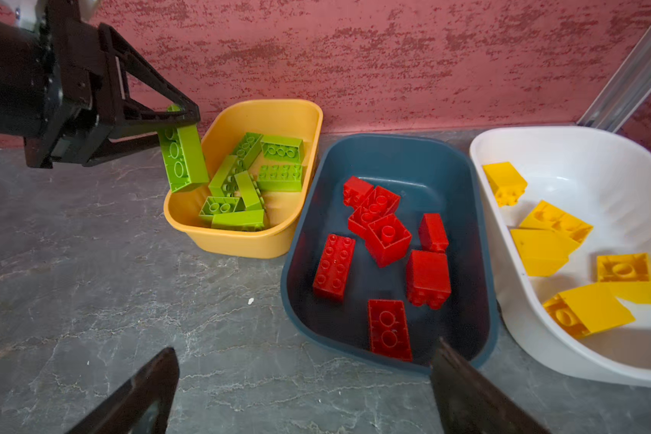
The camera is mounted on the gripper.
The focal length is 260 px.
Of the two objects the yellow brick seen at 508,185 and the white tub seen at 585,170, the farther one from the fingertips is the white tub.
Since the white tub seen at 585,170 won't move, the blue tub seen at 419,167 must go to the right in the image to meet it.
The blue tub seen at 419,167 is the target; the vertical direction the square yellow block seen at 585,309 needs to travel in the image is up.
